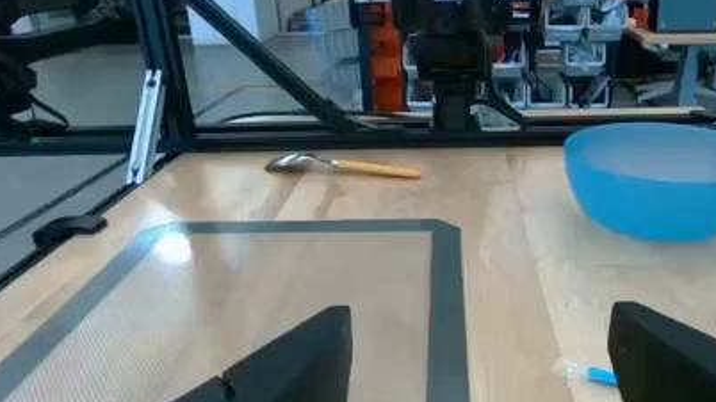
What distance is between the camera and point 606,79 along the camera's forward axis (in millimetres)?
2229

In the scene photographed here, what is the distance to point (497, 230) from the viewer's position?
0.504 meters

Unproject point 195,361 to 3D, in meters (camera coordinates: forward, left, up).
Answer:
(0.369, 0.101, -0.101)

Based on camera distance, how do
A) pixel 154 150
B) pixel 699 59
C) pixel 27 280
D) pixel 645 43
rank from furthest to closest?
1. pixel 699 59
2. pixel 645 43
3. pixel 154 150
4. pixel 27 280

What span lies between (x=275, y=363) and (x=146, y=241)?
0.499 meters

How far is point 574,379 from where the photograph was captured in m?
0.316

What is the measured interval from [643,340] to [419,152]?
646 mm

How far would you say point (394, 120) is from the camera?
0.806 meters

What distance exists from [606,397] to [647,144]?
33.6 centimetres

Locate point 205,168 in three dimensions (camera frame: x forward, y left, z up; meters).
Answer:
(0.732, 0.183, 0.039)

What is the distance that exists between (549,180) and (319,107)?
30.7 cm

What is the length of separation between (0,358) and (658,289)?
17.59 inches

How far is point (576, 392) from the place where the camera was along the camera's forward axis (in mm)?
307

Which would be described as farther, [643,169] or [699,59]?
[699,59]

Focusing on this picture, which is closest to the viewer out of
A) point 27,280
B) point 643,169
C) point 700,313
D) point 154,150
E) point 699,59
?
point 700,313

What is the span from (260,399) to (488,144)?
0.692 metres

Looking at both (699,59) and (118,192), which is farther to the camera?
(699,59)

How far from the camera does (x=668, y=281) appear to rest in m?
0.401

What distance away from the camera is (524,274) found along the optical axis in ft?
1.415

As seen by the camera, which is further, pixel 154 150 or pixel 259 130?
pixel 259 130

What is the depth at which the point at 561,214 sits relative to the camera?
525mm

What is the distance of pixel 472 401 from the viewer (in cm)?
31.0

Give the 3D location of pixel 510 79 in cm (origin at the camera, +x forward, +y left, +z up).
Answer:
(232.4, -62.5, 49.8)
